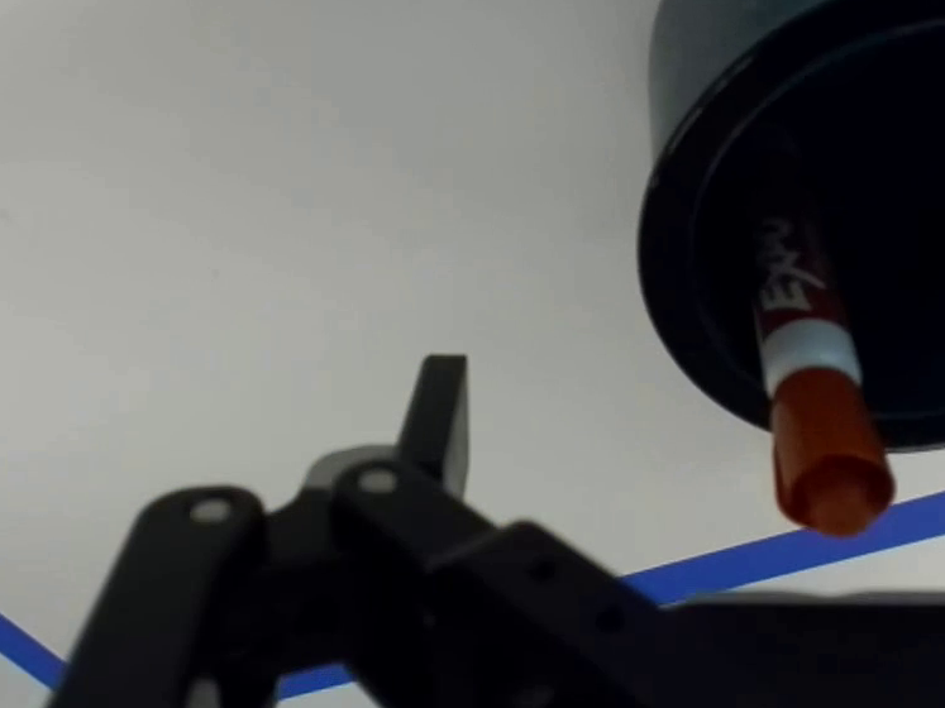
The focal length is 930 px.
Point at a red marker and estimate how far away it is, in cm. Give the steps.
Location: (816, 431)
Edge pixels: (767, 391), (859, 365)
Size in pixels = √((859 − 767)² + (391 − 365)²) = 96 px
Real size ≈ 1.7 cm
Depth = focal length × real size ÷ size in pixels = 930 × 1.7 ÷ 96 = 16.5 cm
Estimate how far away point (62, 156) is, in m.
0.273
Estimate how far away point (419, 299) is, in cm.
29.6
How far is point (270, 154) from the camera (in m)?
0.268
